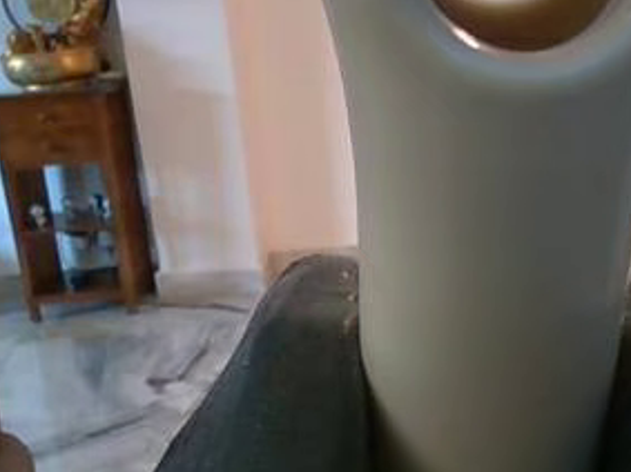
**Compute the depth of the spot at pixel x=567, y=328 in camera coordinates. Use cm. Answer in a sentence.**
It's 6.5 cm away.

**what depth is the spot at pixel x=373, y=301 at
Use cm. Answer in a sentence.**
I'd say 6.7 cm.

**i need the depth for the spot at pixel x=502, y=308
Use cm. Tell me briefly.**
6.3 cm.

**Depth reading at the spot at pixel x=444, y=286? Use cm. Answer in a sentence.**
Its depth is about 6.3 cm.

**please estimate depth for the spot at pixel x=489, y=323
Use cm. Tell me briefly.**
Around 6.3 cm.

